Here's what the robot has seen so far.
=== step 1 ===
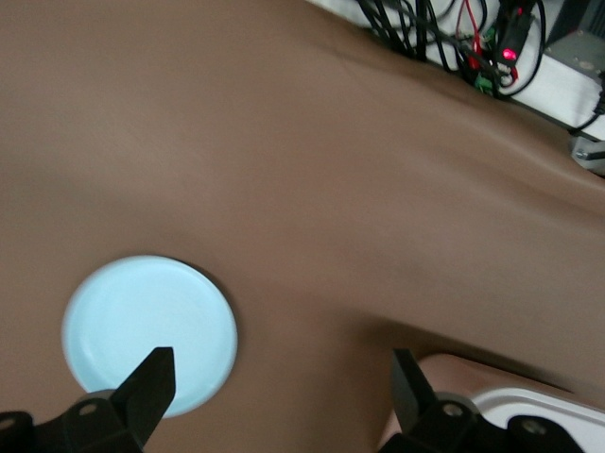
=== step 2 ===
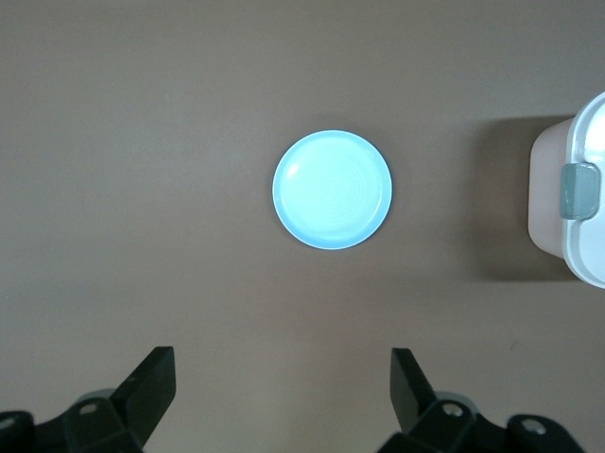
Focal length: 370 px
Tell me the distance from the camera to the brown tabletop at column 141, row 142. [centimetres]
60.0

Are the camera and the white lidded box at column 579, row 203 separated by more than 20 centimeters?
Yep

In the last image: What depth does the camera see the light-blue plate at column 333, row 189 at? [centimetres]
58.5

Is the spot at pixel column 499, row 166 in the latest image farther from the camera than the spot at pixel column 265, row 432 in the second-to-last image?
Yep

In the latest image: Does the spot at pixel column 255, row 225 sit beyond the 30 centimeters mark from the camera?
Yep

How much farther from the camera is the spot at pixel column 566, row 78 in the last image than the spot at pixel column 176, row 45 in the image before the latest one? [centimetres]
14.3

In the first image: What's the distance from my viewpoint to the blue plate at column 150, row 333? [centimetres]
42.2

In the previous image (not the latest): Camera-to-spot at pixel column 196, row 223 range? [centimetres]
42.3

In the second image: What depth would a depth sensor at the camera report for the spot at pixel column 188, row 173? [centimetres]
60.1

